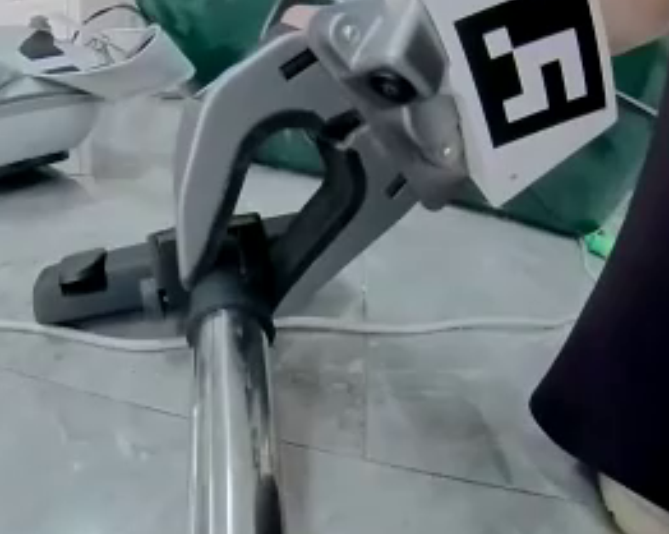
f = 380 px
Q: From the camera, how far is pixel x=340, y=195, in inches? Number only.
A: 7.4
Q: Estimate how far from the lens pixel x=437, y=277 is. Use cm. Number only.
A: 44.6
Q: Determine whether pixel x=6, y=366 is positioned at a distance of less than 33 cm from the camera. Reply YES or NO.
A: YES
